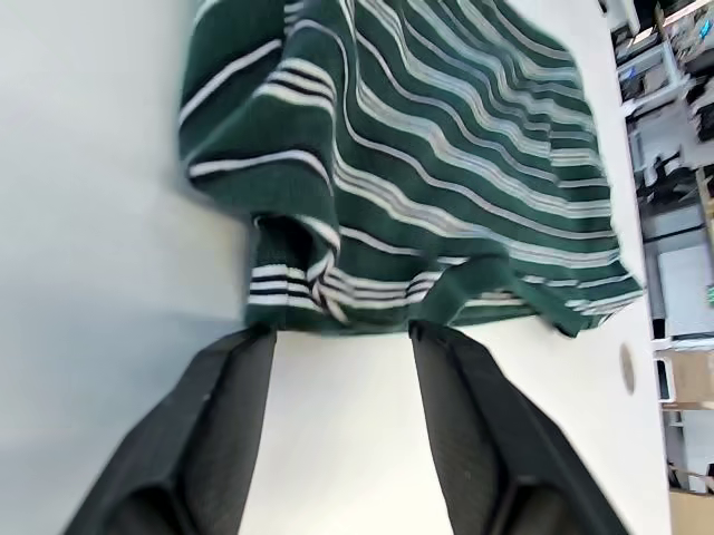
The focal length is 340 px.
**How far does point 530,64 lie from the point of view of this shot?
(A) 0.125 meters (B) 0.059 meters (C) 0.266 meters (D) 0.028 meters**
C

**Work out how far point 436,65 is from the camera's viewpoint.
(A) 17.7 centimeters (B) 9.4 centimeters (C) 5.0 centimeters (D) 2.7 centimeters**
A

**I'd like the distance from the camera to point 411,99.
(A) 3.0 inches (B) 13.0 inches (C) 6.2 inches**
C

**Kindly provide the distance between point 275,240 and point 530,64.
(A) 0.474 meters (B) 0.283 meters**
B

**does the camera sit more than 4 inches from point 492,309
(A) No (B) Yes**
B

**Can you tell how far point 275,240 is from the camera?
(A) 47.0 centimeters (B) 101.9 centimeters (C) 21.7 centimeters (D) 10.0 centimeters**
D

